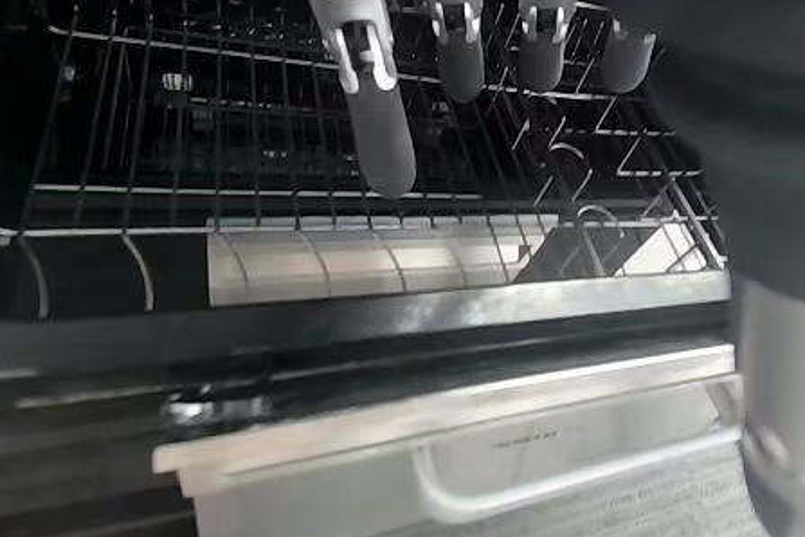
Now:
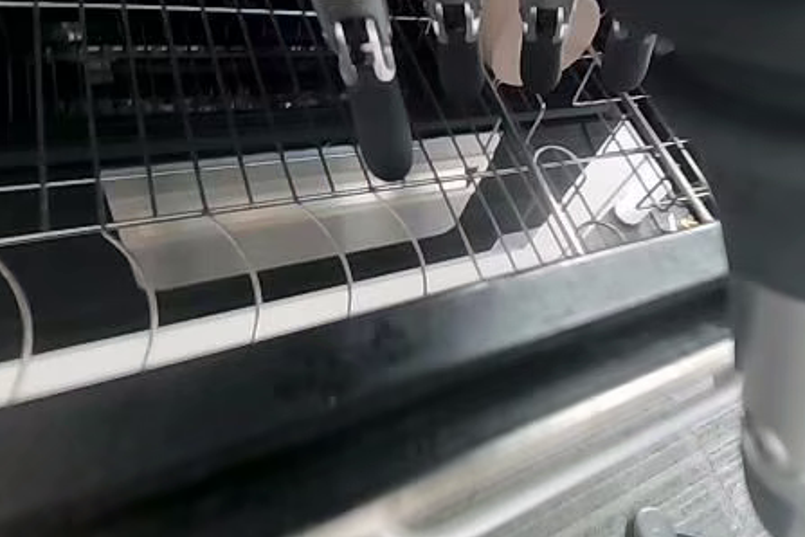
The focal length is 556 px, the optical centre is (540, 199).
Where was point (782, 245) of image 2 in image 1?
on the gripper
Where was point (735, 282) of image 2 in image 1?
on the gripper
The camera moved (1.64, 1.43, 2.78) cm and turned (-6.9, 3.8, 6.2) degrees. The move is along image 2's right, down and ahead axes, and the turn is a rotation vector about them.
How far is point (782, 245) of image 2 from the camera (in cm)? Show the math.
Same point in image 1: it moves with the camera, so can't triangulate
Depth ≈ 6.8 cm
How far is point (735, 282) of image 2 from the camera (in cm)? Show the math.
Same point in image 1: it moves with the camera, so can't triangulate
Depth ≈ 8.1 cm
